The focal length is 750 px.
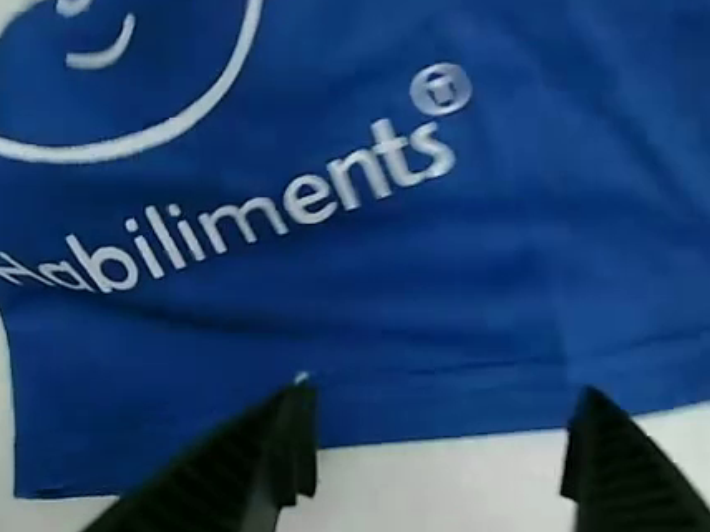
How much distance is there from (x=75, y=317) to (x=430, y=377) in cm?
11.2

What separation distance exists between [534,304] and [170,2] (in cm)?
13.6

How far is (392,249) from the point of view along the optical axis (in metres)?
0.20

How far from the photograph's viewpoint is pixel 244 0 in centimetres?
21.6

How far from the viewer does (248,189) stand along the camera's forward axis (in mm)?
214

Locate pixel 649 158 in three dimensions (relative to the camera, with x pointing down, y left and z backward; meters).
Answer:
(-0.026, -0.073, -0.187)

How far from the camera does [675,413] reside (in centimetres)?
18.6

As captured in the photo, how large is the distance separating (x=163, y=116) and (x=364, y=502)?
0.13 metres

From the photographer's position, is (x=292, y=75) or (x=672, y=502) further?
(x=292, y=75)

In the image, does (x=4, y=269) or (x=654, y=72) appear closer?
(x=654, y=72)

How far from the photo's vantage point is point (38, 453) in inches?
9.33

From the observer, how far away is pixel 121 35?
23.0 cm

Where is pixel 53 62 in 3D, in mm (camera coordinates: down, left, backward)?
(-63, 94, -238)

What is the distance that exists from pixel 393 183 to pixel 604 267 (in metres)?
0.06

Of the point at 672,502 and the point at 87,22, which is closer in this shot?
the point at 672,502

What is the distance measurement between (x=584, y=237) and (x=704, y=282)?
0.03m

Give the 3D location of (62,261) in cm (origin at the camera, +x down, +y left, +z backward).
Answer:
(-0.1, 8.9, -22.9)

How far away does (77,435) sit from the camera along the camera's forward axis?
233mm

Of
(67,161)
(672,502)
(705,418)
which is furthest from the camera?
(67,161)

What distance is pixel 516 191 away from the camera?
19.5 cm

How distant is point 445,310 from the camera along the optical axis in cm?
19.9

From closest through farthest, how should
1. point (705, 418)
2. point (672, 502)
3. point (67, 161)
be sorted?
point (672, 502) → point (705, 418) → point (67, 161)

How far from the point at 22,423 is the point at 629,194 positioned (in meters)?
0.20
